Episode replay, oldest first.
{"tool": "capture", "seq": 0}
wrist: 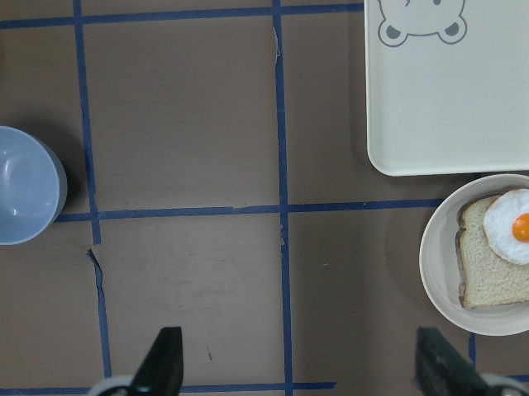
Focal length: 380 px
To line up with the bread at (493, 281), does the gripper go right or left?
right

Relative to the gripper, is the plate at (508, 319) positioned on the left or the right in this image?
right

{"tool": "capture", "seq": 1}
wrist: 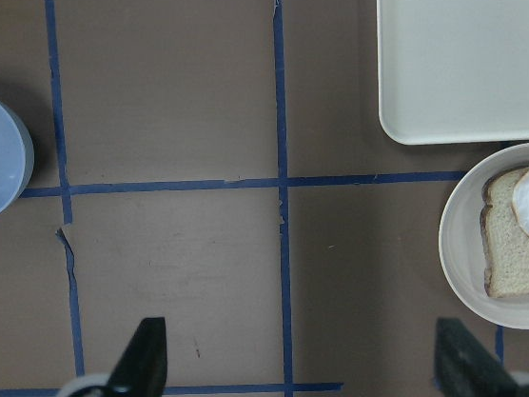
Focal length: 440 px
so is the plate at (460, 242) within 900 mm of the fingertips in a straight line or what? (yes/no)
yes

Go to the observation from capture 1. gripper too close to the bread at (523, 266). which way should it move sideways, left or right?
left

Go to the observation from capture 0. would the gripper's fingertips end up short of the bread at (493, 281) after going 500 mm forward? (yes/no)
no

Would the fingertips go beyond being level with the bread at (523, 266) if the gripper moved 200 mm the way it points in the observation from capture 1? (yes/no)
no

